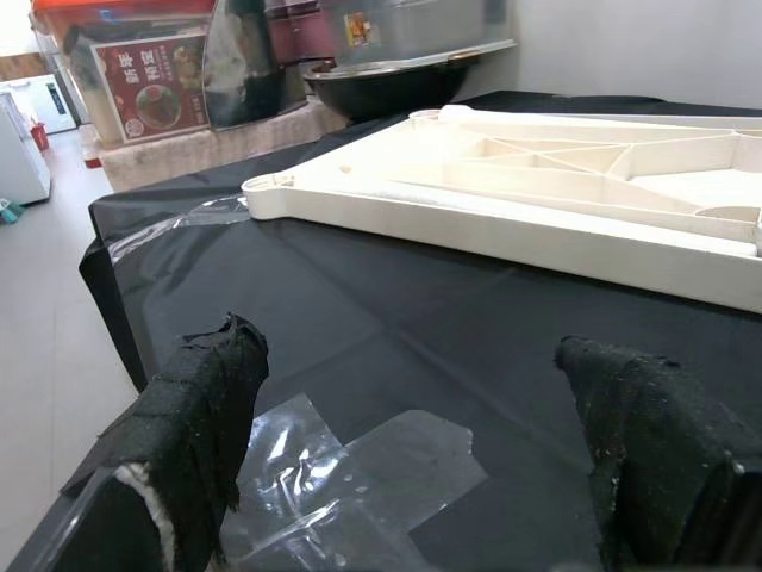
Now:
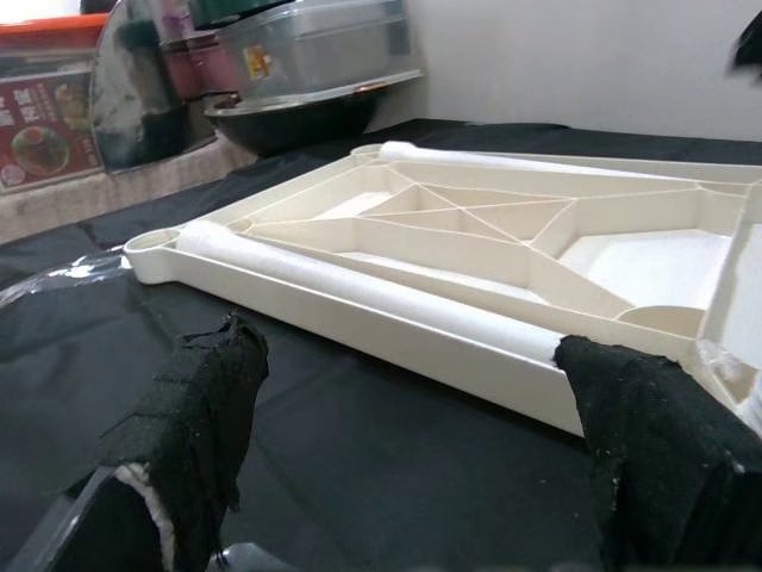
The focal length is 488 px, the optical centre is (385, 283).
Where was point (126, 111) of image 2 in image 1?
[232, 73]
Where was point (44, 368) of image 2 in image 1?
[186, 279]
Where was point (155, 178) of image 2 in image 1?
[252, 137]
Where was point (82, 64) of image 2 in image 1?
[198, 28]
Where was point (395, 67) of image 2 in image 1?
[490, 36]
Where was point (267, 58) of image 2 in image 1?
[367, 25]
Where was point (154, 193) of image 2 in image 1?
[250, 151]
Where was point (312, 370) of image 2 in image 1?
[413, 293]
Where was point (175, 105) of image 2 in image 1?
[274, 69]
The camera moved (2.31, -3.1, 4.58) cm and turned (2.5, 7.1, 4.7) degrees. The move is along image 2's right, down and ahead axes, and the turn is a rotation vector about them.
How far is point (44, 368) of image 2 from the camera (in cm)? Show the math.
In image 1: (186, 279)
Lens distortion: small
Corrected for the turn = (186, 279) rotated by (-2.5, -7.1, -4.7) degrees = (112, 321)
Disparity in x = 112 - 44 = 68 px
Pixels from centre = 112 - 385 = -273 px
Depth = (focal length * move right - pixels from centre * move ahead) / disparity = (488 * 2.31 - (-273) * 4.58) / 68 = (1127.28 - (-1250.34)) / 68 = 2377.62 / 68 = 35.0 cm
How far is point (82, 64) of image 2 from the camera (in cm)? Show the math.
In image 1: (198, 28)
Lens distortion: small
Corrected for the turn = (198, 28) rotated by (-2.5, -7.1, -4.7) degrees = (109, 59)
Disparity in x = 109 - 82 = 27 px
Pixels from centre = 109 - 385 = -276 px
Depth = (focal length * move right - pixels from centre * move ahead) / disparity = (488 * 2.31 - (-276) * 4.58) / 27 = (1127.28 - (-1264.08)) / 27 = 2391.36 / 27 = 88.6 cm
